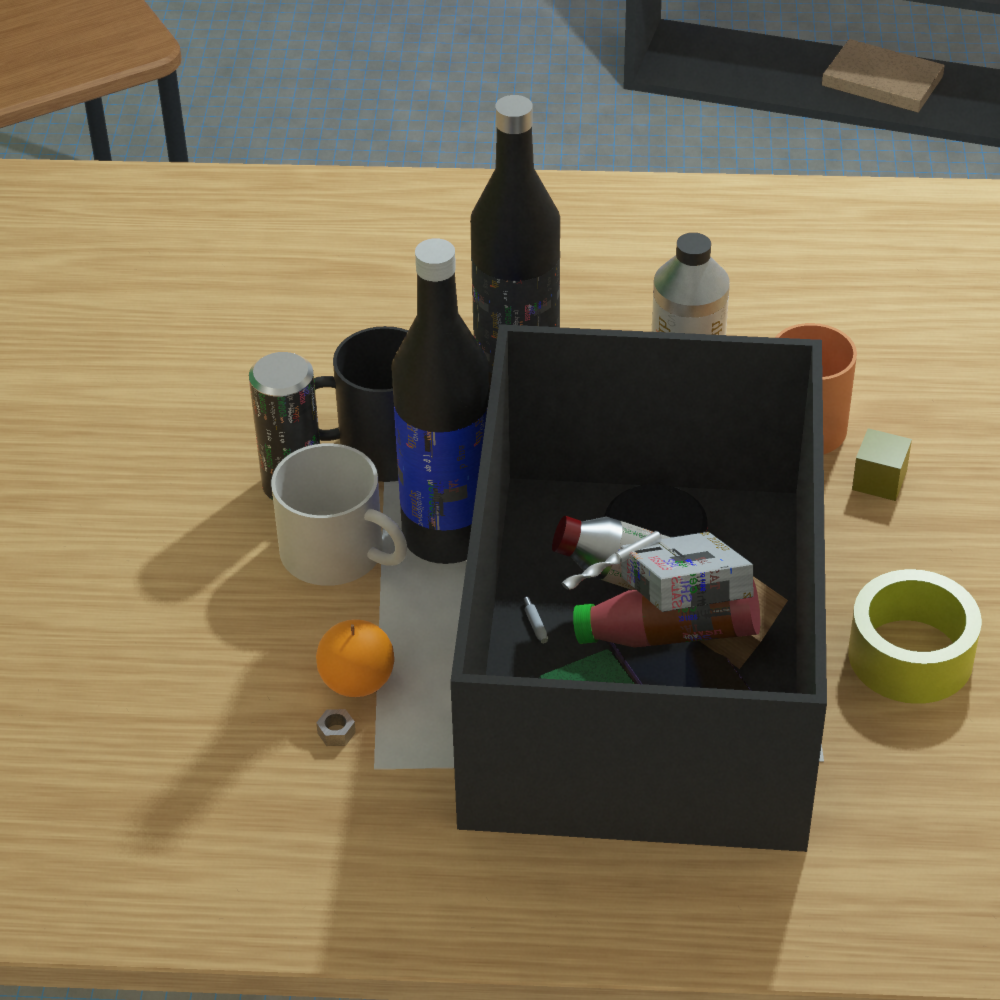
Q1. Is the camera more than 0.7m away from the box seen at 688,572?
A1. yes

Q2. Based on this photo, what's the distance between the box seen at 688,572 and the bottle seen at 514,237 in metres? Just the number.
A2. 0.4

Q3. Distance, pixel 576,219 to pixel 455,730 in metres? Just the number.
A3. 0.7

